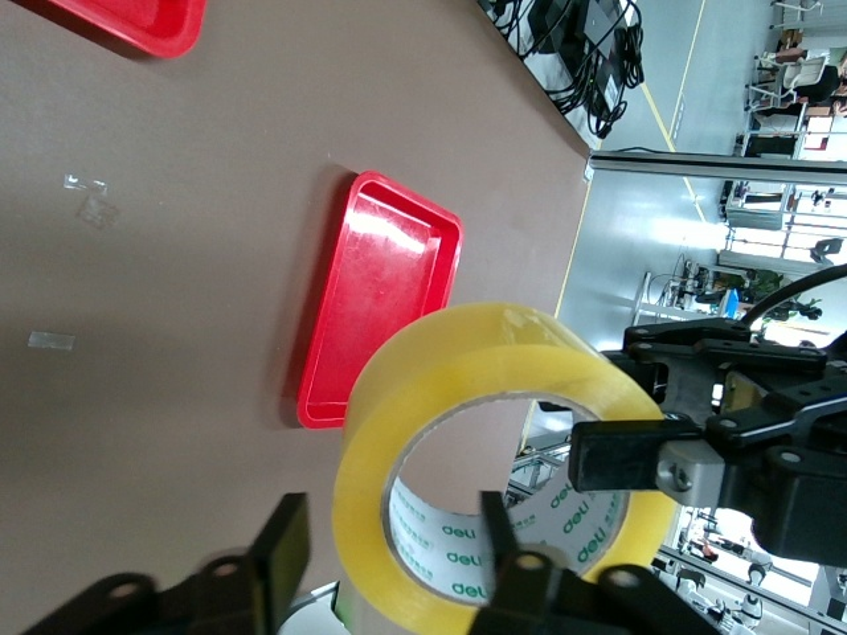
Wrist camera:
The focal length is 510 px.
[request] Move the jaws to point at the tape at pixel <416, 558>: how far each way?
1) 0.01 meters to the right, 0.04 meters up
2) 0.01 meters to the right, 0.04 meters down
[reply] 2)
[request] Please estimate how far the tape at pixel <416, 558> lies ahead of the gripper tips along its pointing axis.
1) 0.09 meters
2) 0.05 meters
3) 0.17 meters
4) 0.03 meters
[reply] 2)
